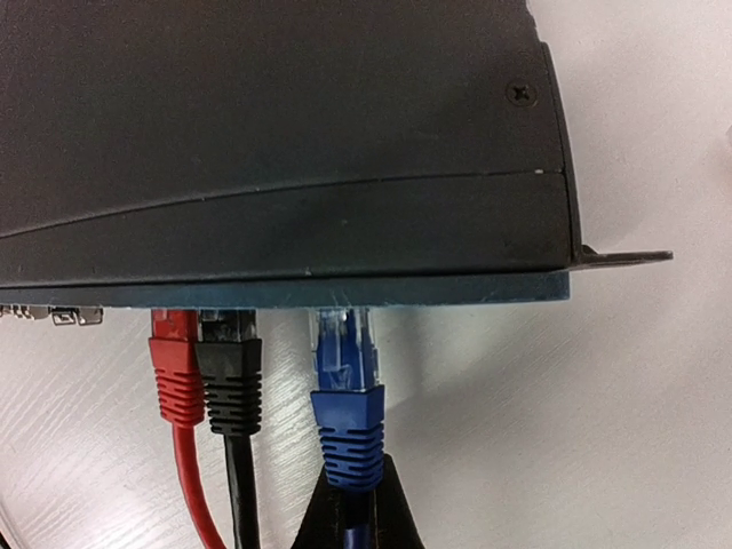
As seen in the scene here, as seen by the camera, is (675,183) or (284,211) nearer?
(284,211)

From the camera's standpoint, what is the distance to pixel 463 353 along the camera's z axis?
102 mm

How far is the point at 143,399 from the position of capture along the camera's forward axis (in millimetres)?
122

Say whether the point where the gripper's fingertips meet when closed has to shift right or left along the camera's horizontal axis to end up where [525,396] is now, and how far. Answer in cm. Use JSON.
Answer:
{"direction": "right", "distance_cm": 4.7}

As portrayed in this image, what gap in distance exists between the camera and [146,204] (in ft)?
0.242

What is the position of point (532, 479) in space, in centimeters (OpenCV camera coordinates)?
(5.0, 5.9, 9.6)

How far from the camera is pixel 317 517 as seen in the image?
67 millimetres

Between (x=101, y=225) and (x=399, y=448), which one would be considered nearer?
(x=101, y=225)

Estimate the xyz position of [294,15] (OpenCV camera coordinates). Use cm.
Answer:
(-1.3, -5.4, 6.9)

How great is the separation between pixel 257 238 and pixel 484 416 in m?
0.076

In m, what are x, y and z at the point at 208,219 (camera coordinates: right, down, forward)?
(-0.028, -0.011, 0.070)

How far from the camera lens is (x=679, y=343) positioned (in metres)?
0.088

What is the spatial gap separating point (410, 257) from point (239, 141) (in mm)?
39

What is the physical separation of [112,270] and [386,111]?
66mm

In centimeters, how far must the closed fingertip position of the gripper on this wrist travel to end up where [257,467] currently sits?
3.8

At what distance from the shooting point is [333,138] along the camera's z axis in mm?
66

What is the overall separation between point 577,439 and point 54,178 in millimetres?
162

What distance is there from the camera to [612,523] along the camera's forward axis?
8.9 centimetres

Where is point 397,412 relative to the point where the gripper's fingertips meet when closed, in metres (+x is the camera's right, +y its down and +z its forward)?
(0.012, -0.014, 0.011)

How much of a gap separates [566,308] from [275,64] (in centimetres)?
9.3

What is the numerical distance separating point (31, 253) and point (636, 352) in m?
0.172

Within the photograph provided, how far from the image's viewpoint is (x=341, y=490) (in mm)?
76

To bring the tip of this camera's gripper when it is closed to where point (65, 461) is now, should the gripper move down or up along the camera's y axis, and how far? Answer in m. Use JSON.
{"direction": "down", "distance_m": 0.034}

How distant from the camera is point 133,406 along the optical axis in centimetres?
12.4
